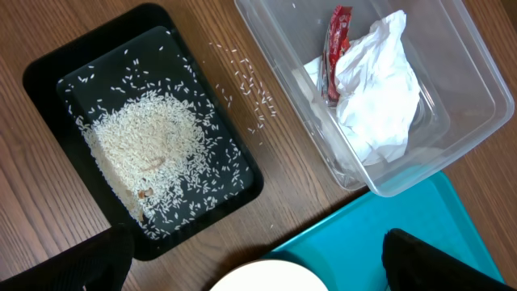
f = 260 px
To point the jaws dead-on at the black tray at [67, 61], how much should they move horizontally and vertically in the end effector's frame? (in cm) Reply in plain English.
Answer: Approximately 23.6 centimetres left and 2.5 centimetres up.
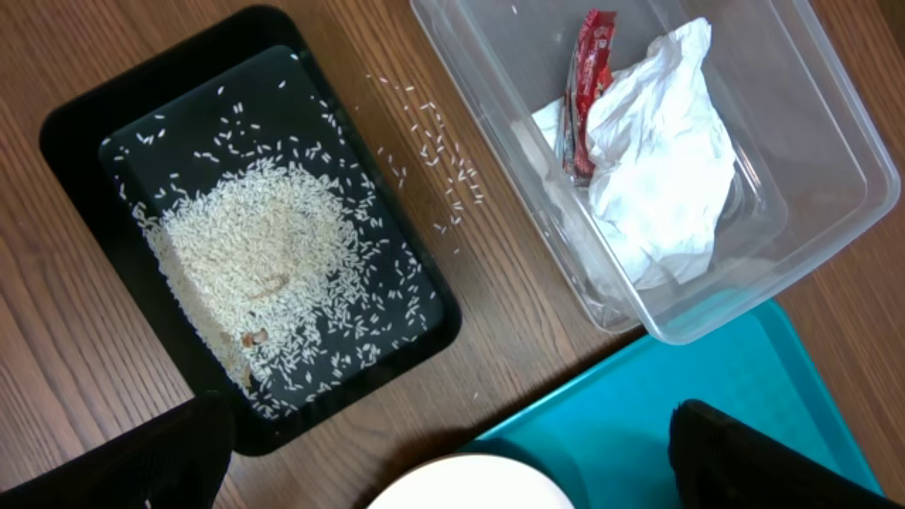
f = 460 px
To point the jaws dead-on at the black tray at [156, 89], how much should they move horizontally and vertically in the end effector's frame? (in cm) Reply in plain English.
Answer: Approximately 21.7 centimetres left and 3.6 centimetres up.
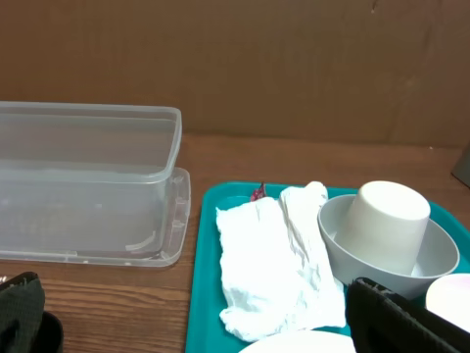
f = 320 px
To point the jaws dead-on at the white napkin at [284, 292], how much should they move horizontally and vertically in the end effector's frame? (in cm) Reply in plain English.
Answer: Approximately 7.6 centimetres right and 13.8 centimetres down.
